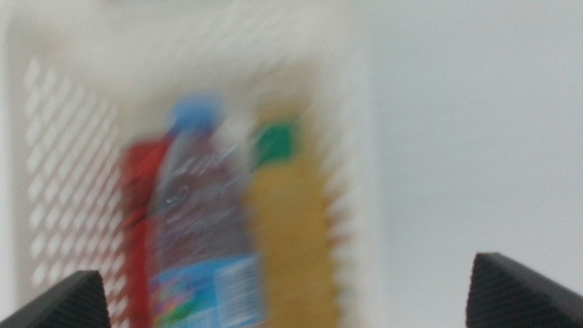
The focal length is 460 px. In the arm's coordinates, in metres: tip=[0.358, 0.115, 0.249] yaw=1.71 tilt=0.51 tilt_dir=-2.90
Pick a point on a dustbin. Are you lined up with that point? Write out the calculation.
Dustbin: pixel (53, 143)
Spot straight below the gripper: (295, 264)
Gap right in the image: about -0.136 m
Gap up in the image: about 0.078 m
Image right, in the arm's axes = (cos(yaw), sin(yaw)) = (cos(1.71), sin(1.71)) = (-0.139, 0.990)
Image up, in the arm's axes = (-sin(yaw), cos(yaw)) = (-0.990, -0.139)
Move = gap right * image right + gap up * image up = -0.136 * (-0.139, 0.990) + 0.078 * (-0.990, -0.139) = (-0.058, -0.145) m
Goal = tip + move = (0.358, 0.115) + (-0.058, -0.145) = (0.300, -0.030) m
Length of the move = sqrt((-0.058)^2 + (-0.145)^2) = 0.156 m
Lined up (within 0.02 m)? 0.156 >= 0.02, so no
